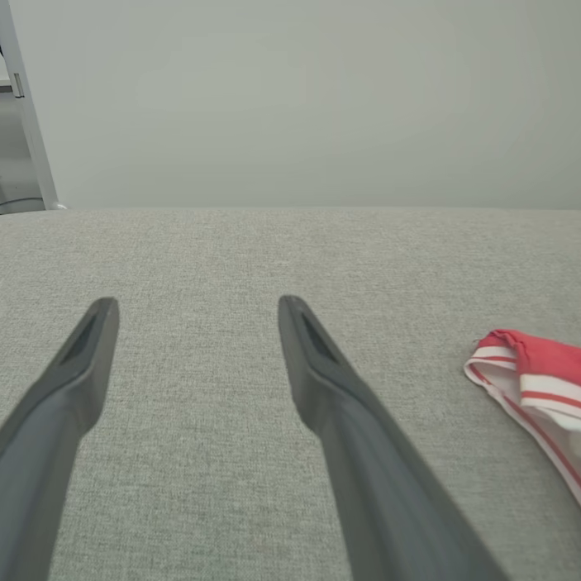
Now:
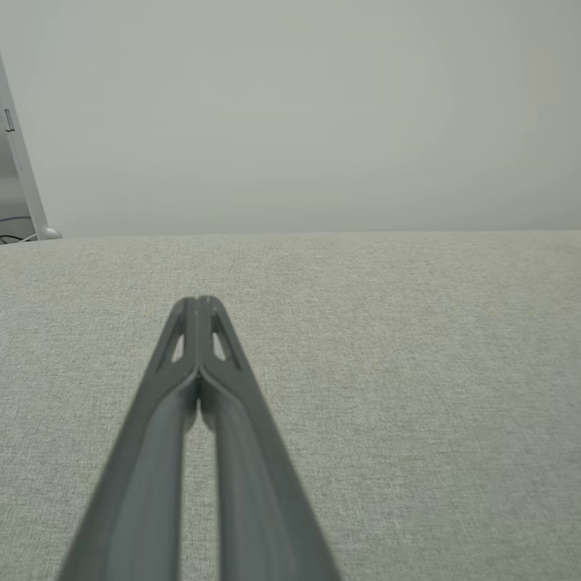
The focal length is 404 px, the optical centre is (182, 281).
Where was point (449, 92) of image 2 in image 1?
[501, 56]
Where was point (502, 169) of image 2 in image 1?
[555, 145]
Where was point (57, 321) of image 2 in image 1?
[62, 292]
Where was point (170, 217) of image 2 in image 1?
[188, 194]
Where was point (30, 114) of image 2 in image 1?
[40, 78]
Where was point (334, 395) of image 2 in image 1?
[389, 382]
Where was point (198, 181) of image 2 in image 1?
[219, 154]
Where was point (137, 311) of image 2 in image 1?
[153, 282]
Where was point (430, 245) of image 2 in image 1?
[484, 219]
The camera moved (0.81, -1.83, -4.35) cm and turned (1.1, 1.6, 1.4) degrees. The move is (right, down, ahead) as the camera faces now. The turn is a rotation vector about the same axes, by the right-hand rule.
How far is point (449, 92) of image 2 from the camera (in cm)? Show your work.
Match in image 1: (501, 56)
Lens distortion: too large to triangulate
Depth ≈ 54.3 cm
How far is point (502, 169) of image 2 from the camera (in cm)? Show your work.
Match in image 1: (555, 145)
Lens distortion: too large to triangulate
Depth ≈ 59.2 cm
